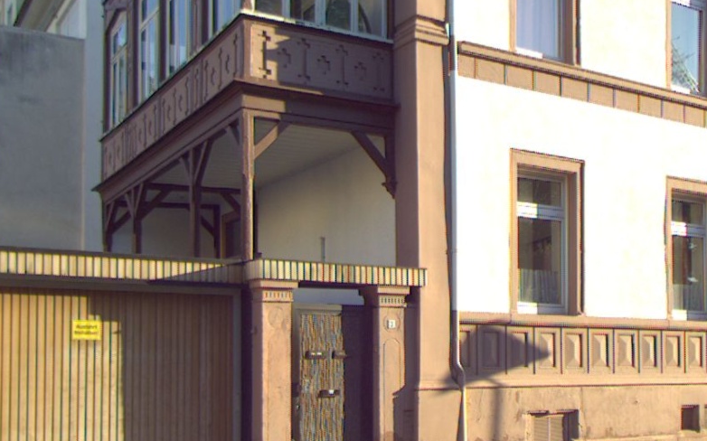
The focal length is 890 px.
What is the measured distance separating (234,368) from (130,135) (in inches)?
230

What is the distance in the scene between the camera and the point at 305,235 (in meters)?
14.2

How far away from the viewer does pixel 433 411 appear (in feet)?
36.4

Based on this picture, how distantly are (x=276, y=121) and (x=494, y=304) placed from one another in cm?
370

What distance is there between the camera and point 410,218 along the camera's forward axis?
37.4 feet

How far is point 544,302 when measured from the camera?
12.7 meters

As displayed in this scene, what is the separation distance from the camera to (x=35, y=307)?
950 centimetres

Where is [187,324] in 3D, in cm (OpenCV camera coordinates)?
(-189, 116, 1025)

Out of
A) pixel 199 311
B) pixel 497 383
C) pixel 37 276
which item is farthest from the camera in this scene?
pixel 497 383

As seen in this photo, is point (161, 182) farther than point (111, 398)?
Yes

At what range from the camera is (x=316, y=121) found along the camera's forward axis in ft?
37.7

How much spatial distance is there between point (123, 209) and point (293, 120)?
196 inches

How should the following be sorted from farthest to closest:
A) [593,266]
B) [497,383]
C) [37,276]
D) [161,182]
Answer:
[161,182]
[593,266]
[497,383]
[37,276]

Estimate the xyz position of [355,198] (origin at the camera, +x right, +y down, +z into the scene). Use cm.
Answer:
(5, -30, 1282)

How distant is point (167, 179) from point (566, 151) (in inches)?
264

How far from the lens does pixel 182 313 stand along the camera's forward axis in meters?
10.2

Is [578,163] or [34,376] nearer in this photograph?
[34,376]

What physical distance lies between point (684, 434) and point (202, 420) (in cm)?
770

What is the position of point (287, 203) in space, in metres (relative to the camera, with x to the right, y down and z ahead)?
(-1.05, -0.25, 14.84)

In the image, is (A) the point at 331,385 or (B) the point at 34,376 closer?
(B) the point at 34,376

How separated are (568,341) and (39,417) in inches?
282

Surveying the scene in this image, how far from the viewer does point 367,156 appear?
11.9 m

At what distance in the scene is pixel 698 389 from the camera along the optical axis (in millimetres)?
13710
